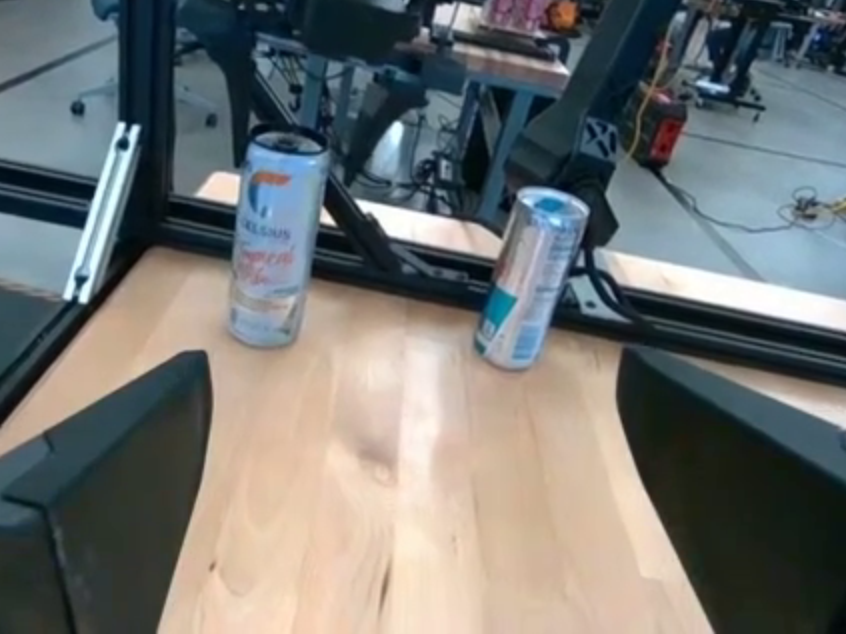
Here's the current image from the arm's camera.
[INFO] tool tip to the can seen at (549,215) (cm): 37.8
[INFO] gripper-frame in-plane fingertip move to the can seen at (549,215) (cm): right: 13.0, then down: 6.9
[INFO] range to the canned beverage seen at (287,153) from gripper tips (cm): 32.5
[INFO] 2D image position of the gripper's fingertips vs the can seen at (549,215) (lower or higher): lower
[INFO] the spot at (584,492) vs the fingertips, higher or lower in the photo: lower
